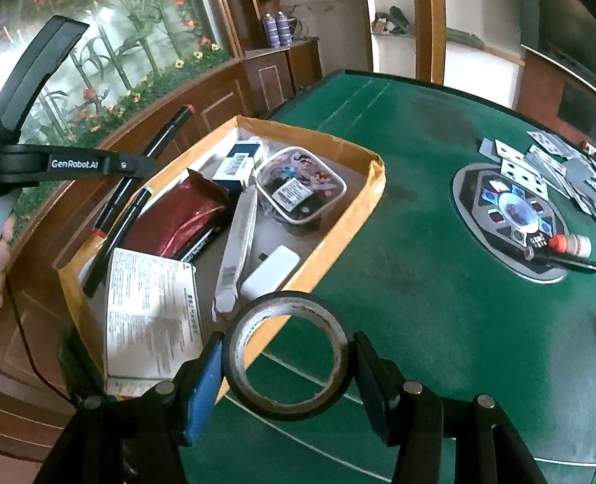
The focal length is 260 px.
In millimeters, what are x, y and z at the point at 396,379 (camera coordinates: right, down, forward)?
(33, 44, 74)

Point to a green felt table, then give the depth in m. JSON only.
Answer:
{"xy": [440, 320], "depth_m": 0.186}

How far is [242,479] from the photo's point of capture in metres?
0.13

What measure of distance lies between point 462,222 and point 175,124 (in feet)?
0.99

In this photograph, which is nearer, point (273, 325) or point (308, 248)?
point (273, 325)

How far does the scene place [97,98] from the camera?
63.8 centimetres

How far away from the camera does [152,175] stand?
200 mm

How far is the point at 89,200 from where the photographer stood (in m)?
0.68

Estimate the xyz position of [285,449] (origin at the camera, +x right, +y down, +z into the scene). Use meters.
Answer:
(-0.007, 0.144, 0.143)

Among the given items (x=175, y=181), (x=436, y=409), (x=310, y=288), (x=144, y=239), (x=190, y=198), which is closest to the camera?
(x=436, y=409)

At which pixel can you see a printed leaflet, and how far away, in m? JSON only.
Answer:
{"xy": [150, 307], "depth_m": 0.156}

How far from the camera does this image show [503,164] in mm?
299

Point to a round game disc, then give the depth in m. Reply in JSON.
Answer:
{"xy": [513, 217], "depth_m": 0.238}

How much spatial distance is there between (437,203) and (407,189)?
3.9 cm

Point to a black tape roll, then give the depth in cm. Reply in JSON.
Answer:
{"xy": [248, 392], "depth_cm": 9.0}

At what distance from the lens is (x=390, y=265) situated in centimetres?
22.6

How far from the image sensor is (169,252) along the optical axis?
0.765 ft

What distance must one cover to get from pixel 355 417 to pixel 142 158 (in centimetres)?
25.7

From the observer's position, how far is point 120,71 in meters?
0.69

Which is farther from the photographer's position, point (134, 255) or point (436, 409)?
point (134, 255)

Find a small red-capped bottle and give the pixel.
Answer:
[573,244]

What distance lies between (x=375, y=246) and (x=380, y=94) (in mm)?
413
